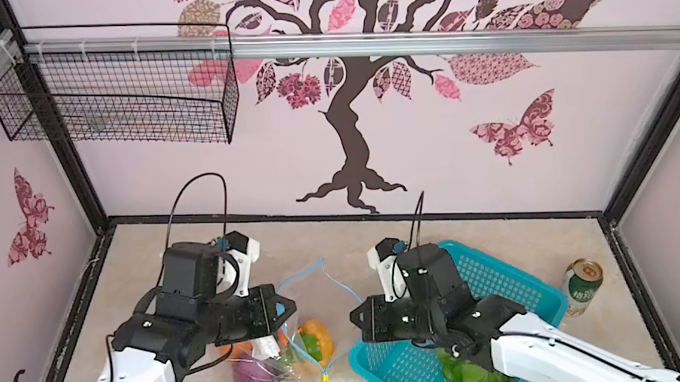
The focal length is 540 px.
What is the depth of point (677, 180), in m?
1.099
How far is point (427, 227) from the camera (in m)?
1.224
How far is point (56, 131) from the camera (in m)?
1.049
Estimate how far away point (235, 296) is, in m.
0.697
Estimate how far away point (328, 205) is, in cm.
124.1
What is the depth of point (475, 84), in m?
1.040
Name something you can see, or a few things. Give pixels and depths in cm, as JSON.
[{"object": "green drink can", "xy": [582, 278], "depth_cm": 98.6}]
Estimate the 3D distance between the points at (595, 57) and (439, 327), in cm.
67.6
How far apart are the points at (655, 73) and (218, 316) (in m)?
0.952
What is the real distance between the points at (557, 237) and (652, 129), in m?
0.281
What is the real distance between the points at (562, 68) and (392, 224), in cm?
45.9
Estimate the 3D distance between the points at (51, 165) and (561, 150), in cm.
106.7
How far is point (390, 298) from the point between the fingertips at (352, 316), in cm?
10.3
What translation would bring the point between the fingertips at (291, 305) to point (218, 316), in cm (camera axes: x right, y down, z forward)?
-8.0, 0.4, -13.5
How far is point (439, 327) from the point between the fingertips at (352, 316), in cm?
21.9
